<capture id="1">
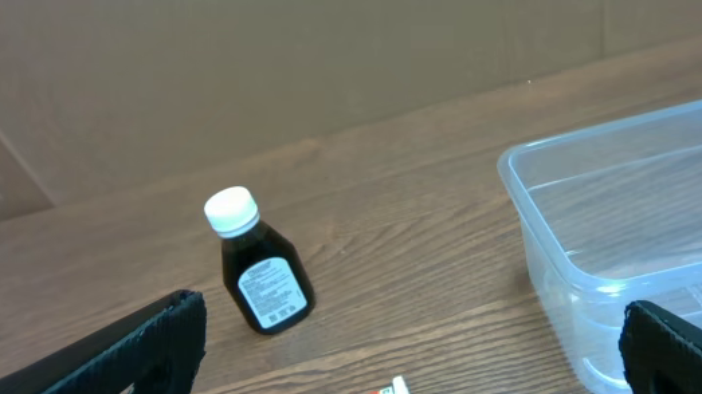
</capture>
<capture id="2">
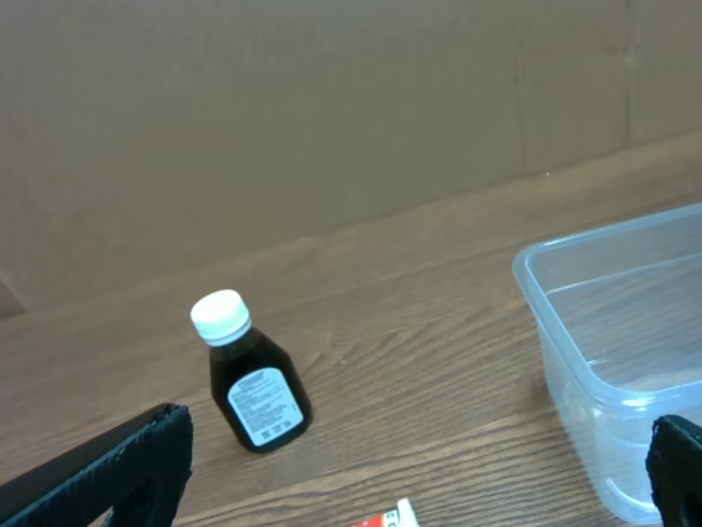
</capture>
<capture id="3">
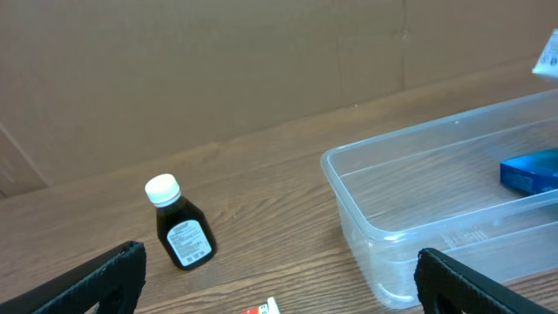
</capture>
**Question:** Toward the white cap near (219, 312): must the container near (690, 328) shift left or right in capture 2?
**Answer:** left

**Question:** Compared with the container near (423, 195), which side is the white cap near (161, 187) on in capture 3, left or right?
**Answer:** left

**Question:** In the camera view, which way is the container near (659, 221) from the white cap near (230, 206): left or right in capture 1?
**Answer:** right

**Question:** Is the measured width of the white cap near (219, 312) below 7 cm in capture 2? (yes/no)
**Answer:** yes

